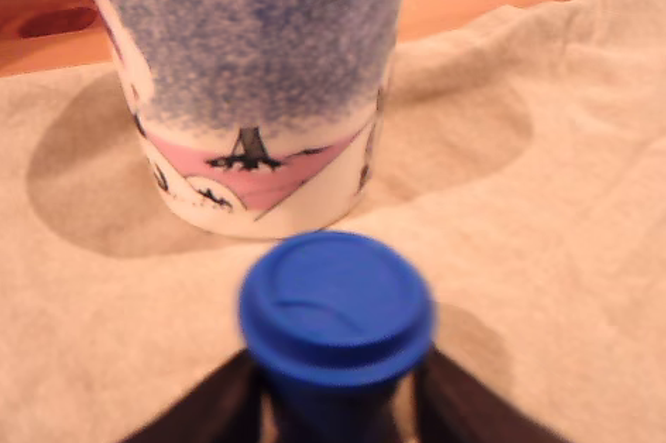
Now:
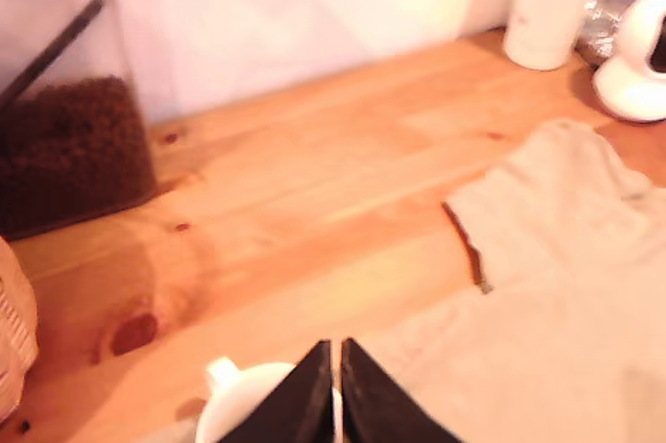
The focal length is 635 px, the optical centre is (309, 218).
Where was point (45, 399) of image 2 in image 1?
out of view
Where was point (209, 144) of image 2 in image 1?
out of view
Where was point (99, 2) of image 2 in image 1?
out of view
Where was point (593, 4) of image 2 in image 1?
out of view
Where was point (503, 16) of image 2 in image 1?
out of view
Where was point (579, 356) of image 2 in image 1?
out of view
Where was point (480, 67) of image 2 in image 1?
out of view
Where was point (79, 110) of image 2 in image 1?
out of view
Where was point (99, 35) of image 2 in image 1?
out of view
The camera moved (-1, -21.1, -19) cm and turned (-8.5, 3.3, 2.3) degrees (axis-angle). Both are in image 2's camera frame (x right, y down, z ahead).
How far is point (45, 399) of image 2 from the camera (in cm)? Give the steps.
In image 1: out of view, so can't triangulate
Depth ≈ 42.8 cm
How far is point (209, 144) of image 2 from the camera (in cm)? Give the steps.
In image 1: out of view, so can't triangulate
Depth ≈ 59.2 cm
